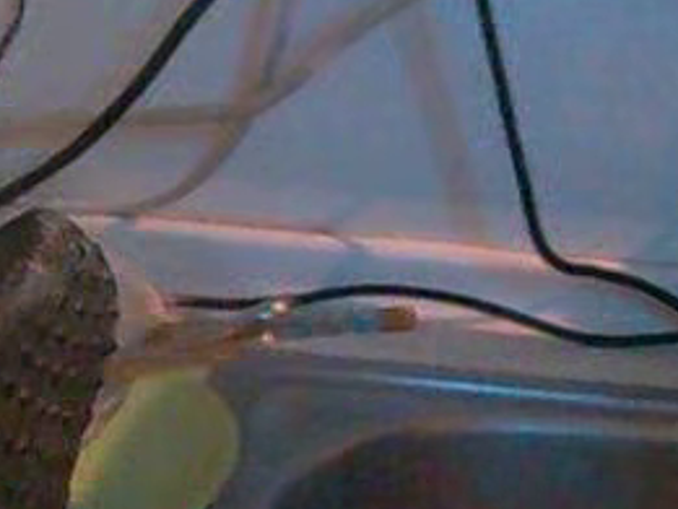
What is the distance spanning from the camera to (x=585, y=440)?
1.503 feet

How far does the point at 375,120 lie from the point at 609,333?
15.7cm

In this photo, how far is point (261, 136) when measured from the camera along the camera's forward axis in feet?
1.666

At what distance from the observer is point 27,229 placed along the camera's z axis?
94 millimetres

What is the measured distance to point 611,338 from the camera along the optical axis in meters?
0.521

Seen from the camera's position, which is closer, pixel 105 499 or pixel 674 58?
pixel 105 499

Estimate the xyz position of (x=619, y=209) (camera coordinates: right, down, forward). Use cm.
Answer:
(13.8, -2.2, 51.5)

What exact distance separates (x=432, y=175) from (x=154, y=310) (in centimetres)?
20.2

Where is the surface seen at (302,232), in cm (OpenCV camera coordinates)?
(-1.8, -1.1, 53.0)

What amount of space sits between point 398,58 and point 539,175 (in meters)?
0.090

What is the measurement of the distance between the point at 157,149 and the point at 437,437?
192 mm

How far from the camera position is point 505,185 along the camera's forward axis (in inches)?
20.16

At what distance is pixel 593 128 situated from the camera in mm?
499

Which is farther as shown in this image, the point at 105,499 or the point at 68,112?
the point at 68,112

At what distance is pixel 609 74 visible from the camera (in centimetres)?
48.7

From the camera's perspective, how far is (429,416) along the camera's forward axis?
1.488 ft

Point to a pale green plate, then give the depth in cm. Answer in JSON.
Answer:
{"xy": [136, 476], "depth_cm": 36.7}

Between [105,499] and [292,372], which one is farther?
[292,372]
